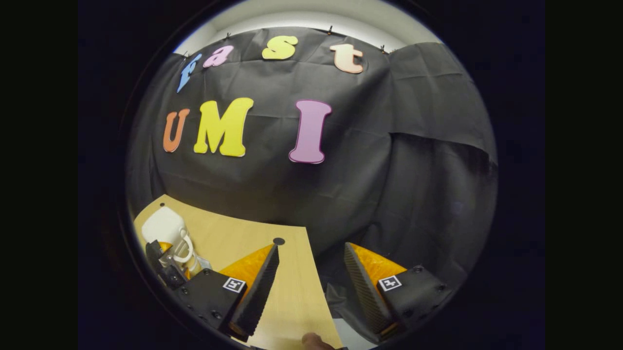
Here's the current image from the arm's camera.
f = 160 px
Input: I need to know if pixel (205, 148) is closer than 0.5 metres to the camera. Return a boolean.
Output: false
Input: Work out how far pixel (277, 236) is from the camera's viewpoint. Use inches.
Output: 27.2 inches
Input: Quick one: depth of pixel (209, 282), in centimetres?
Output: 6.2 centimetres
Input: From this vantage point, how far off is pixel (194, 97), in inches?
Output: 21.1 inches
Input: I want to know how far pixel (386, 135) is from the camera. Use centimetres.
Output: 74.5 centimetres
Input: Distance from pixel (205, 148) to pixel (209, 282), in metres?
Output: 0.771 metres
